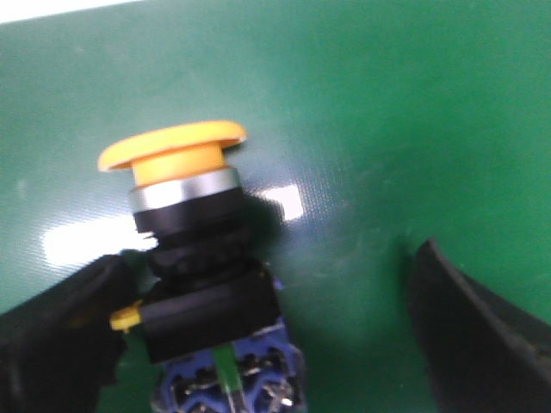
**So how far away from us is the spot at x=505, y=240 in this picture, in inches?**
Roughly 5 in.

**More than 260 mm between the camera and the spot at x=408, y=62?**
No

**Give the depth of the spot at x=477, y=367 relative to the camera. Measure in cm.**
I'd estimate 8 cm.

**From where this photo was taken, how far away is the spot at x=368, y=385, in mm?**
I'd estimate 131 mm.

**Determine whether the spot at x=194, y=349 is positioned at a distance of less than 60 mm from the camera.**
No

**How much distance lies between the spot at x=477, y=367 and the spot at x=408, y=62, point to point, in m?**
About 0.09 m.

